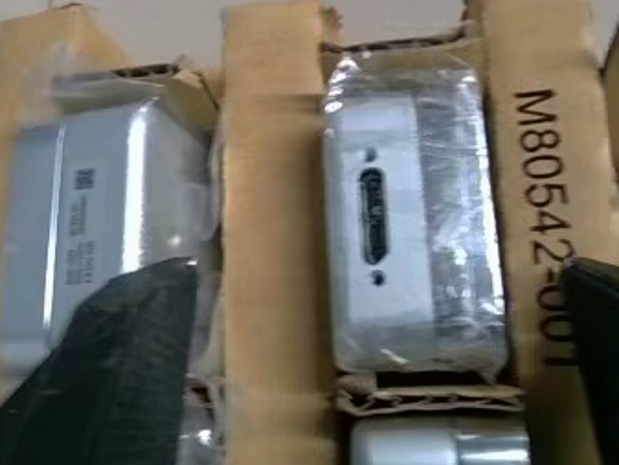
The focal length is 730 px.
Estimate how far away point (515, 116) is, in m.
0.110
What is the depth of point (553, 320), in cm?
10.1
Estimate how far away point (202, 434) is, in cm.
10.0
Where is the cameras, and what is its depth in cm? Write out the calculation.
Position in the image: (406, 210)
Opposite edges: (325, 220), (492, 209)
Size in pixels = sqrt((492 - 325)**2 + (220 - 209)**2) = 167 px
True size ~ 2.3 cm
Distance from the camera = focal length * true size / size in pixels = 730 * 2.3 / 167 = 10.1 cm
